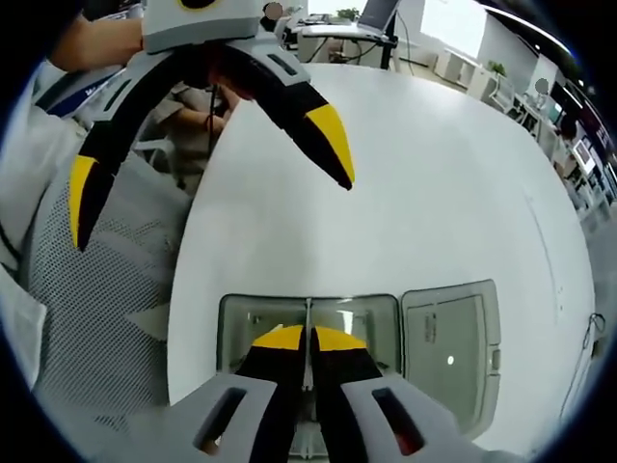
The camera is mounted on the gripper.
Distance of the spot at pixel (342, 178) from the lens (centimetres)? It's roughly 10.8 centimetres from the lens.
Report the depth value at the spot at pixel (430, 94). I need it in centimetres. Roughly 36.9 centimetres from the viewpoint.
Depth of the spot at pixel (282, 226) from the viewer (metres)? 0.194 metres or so.
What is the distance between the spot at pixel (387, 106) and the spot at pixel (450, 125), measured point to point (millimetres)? Looks like 142 millimetres.
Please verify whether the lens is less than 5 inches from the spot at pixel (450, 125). no
